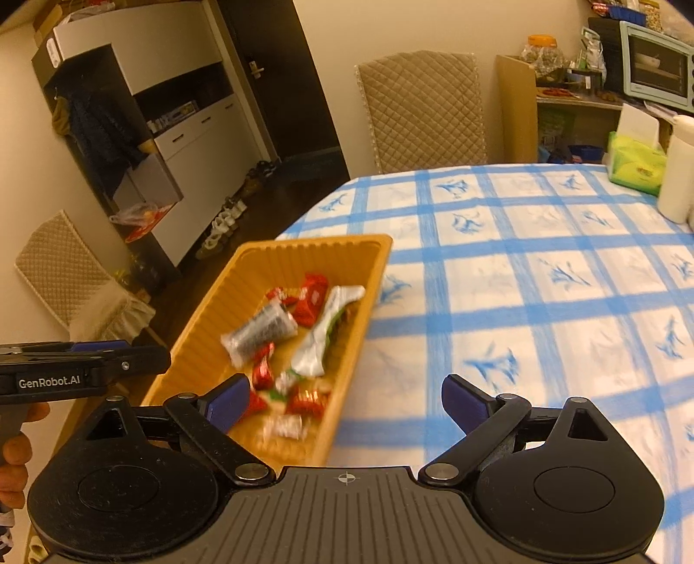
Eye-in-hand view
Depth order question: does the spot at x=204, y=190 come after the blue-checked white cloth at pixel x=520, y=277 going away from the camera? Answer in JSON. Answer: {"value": true}
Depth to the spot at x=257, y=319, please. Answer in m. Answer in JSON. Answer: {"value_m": 0.366}
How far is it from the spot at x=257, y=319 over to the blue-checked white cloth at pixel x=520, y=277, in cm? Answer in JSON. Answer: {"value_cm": 31.5}
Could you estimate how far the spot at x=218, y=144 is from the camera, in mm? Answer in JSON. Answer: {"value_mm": 2317}
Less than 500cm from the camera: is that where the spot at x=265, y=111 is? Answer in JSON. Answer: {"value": true}
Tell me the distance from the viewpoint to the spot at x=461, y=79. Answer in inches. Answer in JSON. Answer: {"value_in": 35.0}
